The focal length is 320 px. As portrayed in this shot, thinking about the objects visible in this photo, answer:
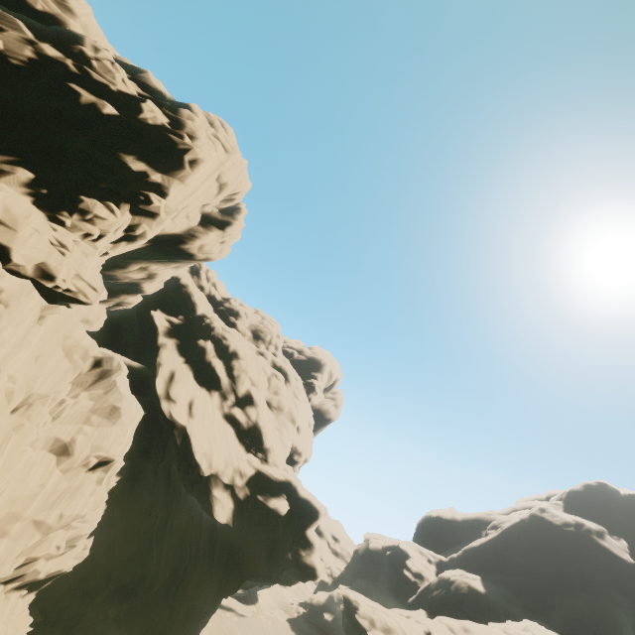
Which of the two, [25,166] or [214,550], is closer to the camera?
[25,166]

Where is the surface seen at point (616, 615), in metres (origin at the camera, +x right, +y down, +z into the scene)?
(40.43, 40.29, 42.91)

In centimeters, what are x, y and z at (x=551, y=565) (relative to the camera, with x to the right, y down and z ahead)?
(3772, 3996, 5125)

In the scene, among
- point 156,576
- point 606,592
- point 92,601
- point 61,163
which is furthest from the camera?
point 606,592

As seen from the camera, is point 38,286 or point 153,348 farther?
point 153,348

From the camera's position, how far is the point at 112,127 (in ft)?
56.9

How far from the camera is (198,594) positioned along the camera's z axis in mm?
22969

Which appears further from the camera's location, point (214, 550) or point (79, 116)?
point (214, 550)

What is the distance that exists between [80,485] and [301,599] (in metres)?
80.0

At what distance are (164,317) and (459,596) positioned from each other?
58.2 meters

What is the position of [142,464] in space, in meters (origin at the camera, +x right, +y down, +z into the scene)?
(-13.07, 10.99, 23.69)

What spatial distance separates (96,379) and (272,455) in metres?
18.6

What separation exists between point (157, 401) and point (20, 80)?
22.4 metres

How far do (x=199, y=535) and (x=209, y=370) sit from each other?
14923 millimetres

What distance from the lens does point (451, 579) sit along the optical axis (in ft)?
165

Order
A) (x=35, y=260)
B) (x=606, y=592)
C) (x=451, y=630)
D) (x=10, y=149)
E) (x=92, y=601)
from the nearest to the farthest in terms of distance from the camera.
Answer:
(x=35, y=260)
(x=10, y=149)
(x=92, y=601)
(x=451, y=630)
(x=606, y=592)

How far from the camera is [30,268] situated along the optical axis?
13781mm

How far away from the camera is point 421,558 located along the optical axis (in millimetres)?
60969

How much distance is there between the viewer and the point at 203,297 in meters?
46.5

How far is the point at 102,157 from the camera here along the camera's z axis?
57.6ft

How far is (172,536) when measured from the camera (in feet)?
77.5

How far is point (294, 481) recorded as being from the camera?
29125 mm

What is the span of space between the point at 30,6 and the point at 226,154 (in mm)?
13610
